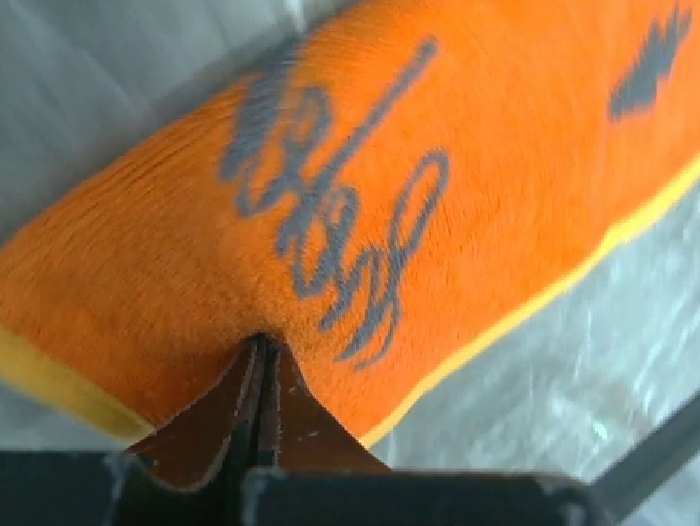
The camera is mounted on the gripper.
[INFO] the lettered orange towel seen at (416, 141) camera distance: 0.138 m
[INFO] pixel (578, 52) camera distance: 0.152 m
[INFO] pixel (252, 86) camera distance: 0.112 m
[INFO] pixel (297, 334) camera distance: 0.149 m
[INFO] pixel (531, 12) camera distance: 0.137 m
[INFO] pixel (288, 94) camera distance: 0.116 m
